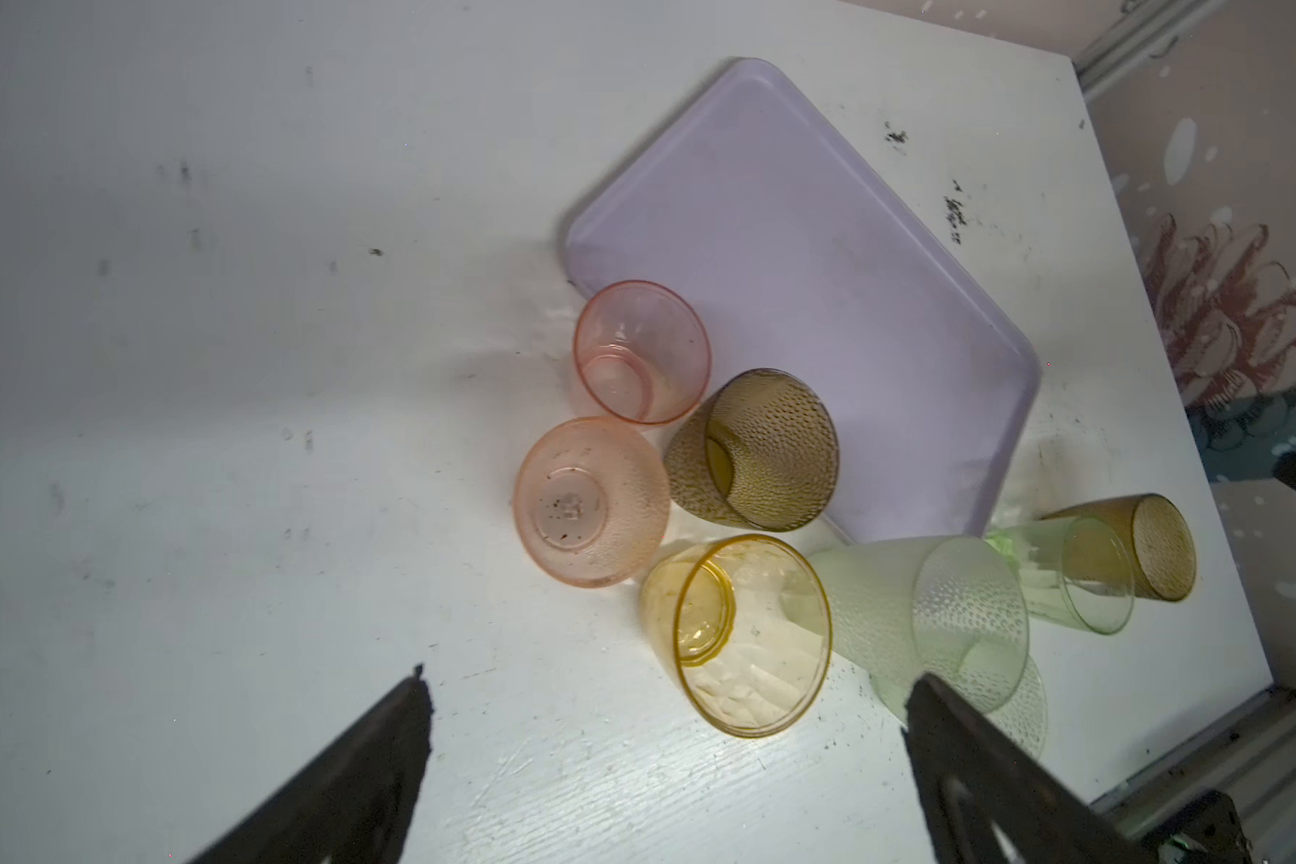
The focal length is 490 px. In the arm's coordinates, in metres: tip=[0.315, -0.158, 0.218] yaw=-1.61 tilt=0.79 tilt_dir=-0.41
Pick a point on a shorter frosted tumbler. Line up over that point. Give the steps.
Shorter frosted tumbler: pixel (927, 604)
Going straight down, the gripper lands at: (539, 607)
Offset right in the picture ≈ 0.167 m
Offset up in the picture ≈ 0.004 m
Picture right, in the arm's axes = (cos(yaw), sin(yaw)) = (cos(-1.61), sin(-1.61)) = (-0.039, -0.999)
Picture up, in the arm's axes = (-sin(yaw), cos(yaw)) = (0.999, -0.039)
Move = offset right · picture right + offset up · picture up = 0.167 · (-0.039, -0.999) + 0.004 · (0.999, -0.039) = (-0.003, -0.167) m
Target = tip + move = (0.315, -0.158) + (-0.003, -0.167) = (0.312, -0.325) m
Length of the move = √((-0.003)² + (-0.167)²) = 0.167 m
Already lined up (within 0.02 m)? 0.167 ≥ 0.02, so no
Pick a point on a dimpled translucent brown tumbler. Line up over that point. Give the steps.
Dimpled translucent brown tumbler: pixel (754, 448)
Going straight down, the gripper lands at: (539, 607)
Offset right in the picture ≈ 0.126 m
Offset up in the picture ≈ 0.089 m
Picture right, in the arm's axes = (cos(yaw), sin(yaw)) = (cos(-1.61), sin(-1.61)) = (-0.039, -0.999)
Picture up, in the arm's axes = (-sin(yaw), cos(yaw)) = (0.999, -0.039)
Move = offset right · picture right + offset up · picture up = 0.126 · (-0.039, -0.999) + 0.089 · (0.999, -0.039) = (0.084, -0.129) m
Target = tip + move = (0.315, -0.158) + (0.084, -0.129) = (0.399, -0.287) m
Length of the move = √(0.084² + (-0.129)²) = 0.154 m
Already lined up (within 0.02 m)? 0.154 ≥ 0.02, so no
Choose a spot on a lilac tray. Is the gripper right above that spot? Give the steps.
Lilac tray: pixel (749, 214)
Going straight down, the gripper lands at: (539, 607)
Offset right in the picture ≈ 0.145 m
Offset up in the picture ≈ 0.272 m
Picture right, in the arm's axes = (cos(yaw), sin(yaw)) = (cos(-1.61), sin(-1.61)) = (-0.039, -0.999)
Picture up, in the arm's axes = (-sin(yaw), cos(yaw)) = (0.999, -0.039)
Move = offset right · picture right + offset up · picture up = 0.145 · (-0.039, -0.999) + 0.272 · (0.999, -0.039) = (0.266, -0.155) m
Target = tip + move = (0.315, -0.158) + (0.266, -0.155) = (0.581, -0.313) m
Length of the move = √(0.266² + (-0.155)²) = 0.308 m
Lined up (within 0.02 m)? 0.308 ≥ 0.02, so no
